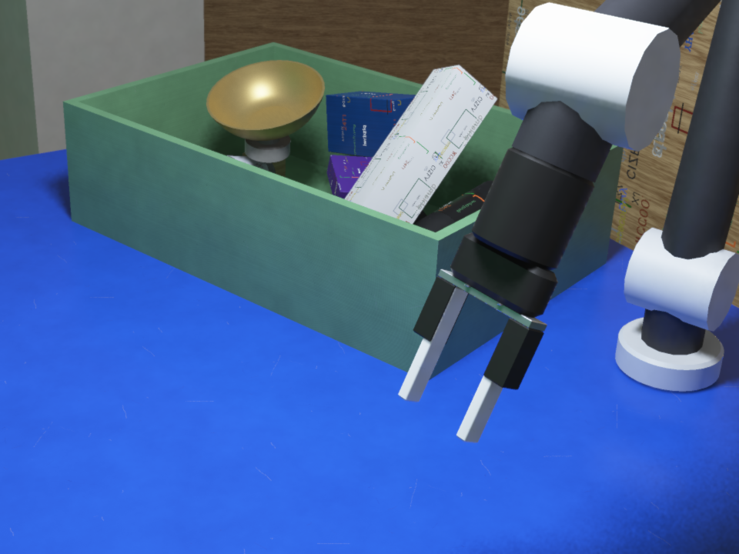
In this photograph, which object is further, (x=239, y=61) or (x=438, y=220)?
(x=239, y=61)

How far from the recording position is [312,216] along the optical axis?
4.394 feet

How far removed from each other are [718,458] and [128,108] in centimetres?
89.9

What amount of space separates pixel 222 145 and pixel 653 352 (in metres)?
0.772

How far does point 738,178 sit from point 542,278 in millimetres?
478

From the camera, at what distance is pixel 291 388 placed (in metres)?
1.287

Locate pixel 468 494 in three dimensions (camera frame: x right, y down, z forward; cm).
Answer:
(9.3, 20.5, 113.7)

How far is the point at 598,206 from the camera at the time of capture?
4.982 ft

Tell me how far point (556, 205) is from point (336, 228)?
489mm

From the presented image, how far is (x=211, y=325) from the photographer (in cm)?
140.0

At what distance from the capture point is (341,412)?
1252 millimetres

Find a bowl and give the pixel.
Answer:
(266, 99)

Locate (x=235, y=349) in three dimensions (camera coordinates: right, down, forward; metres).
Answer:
(-0.150, 0.082, 1.354)

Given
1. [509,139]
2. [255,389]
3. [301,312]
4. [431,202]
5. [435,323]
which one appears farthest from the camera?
[431,202]

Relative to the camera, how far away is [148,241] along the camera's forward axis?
5.067 feet

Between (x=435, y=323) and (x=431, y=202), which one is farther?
(x=431, y=202)

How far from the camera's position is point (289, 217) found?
136.3 cm

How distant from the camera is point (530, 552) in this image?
1066 mm
